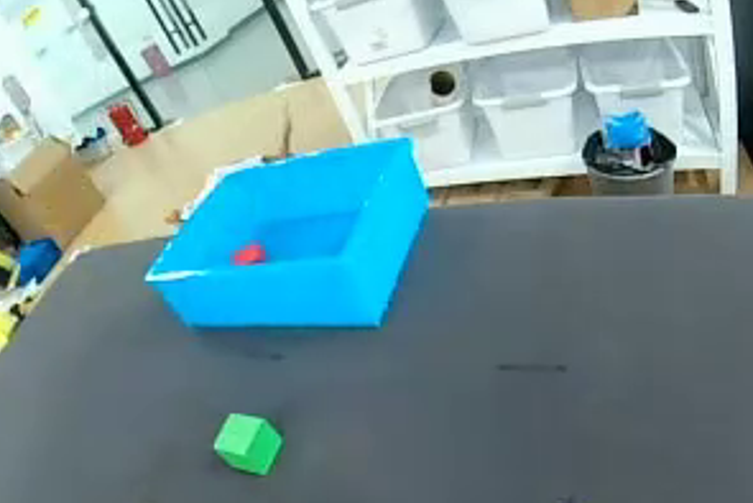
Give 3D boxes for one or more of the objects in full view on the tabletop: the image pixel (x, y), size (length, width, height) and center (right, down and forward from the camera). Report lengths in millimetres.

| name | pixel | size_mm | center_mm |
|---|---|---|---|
| green cube | [251, 445] | [33, 33, 27] | [-86, 133, 342] |

